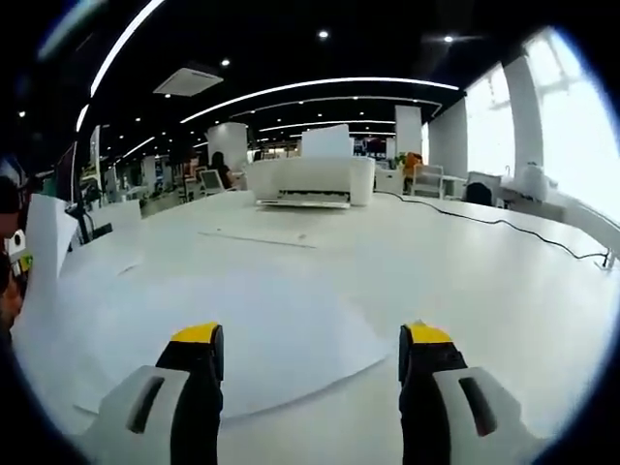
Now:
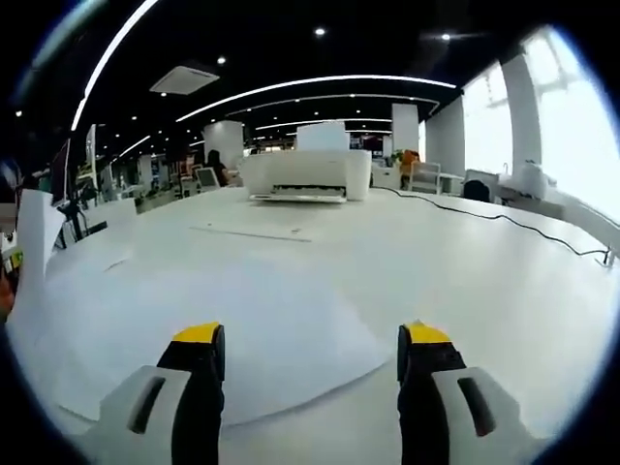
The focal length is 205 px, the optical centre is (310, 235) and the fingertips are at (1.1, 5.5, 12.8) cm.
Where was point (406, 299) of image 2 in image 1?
[408, 304]
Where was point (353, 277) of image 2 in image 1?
[357, 282]
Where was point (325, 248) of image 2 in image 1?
[329, 253]
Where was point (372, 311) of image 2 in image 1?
[375, 313]
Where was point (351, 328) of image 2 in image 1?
[355, 328]
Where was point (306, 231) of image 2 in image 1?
[312, 236]
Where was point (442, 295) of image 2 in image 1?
[440, 299]
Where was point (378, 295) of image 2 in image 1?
[380, 299]
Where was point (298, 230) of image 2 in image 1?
[304, 236]
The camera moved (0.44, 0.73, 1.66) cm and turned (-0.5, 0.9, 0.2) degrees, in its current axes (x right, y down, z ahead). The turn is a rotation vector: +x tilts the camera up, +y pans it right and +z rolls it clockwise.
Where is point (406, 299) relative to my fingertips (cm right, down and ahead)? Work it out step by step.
Match in image 1: (408, 304)
Lens distortion: too large to triangulate
Estimated depth ~ 16.9 cm
Right of the camera ~ 8.9 cm
Down from the camera ~ 6.0 cm
Offset = (right, down, depth) - fingertips = (8.9, 6.0, 16.9) - (1.1, 5.5, 12.8) = (7.8, 0.5, 4.1) cm
Between the fingers? no
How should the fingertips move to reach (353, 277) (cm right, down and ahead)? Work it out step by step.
Match in image 1: (357, 282)
Lens distortion: small
Without the rotation = (357, 282) rotated by (0.5, -0.9, -0.2) degrees = (354, 280)
Shift in y = 280 - 277 = 3 px, too small to triangulate
Estimated depth ~ 21.1 cm
Right of the camera = (x - centre x) * depth / focal length = (353 - 310) * 21.1 / 205 = 4.4 cm
Down from the camera = (y - centre y) * depth / focal length = (277 - 235) * 21.1 / 205 = 4.3 cm
Offset = (right, down, depth) - fingertips = (4.4, 4.3, 21.1) - (1.1, 5.5, 12.8) = (3.3, -1.2, 8.3) cm
Between the fingers? no
